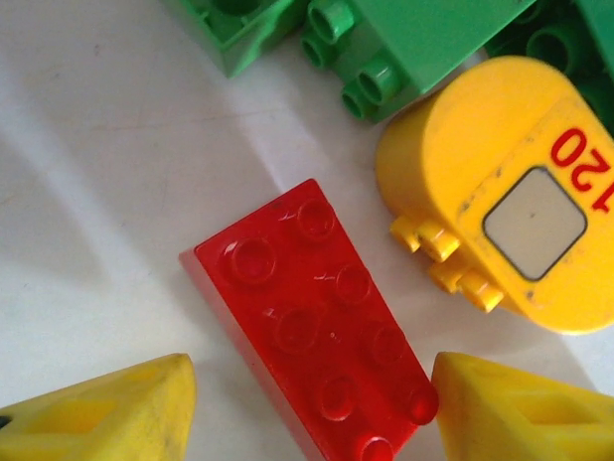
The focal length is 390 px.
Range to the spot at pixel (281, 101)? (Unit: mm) I'd say 102 mm.
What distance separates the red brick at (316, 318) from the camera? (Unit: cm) Estimated at 8.5 cm.
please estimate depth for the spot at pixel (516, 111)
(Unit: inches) Approximately 3.0 in.
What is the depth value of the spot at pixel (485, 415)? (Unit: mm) I'd estimate 67 mm.
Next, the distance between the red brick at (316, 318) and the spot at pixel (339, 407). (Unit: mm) They're about 21 mm apart.
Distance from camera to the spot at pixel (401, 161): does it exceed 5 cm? yes
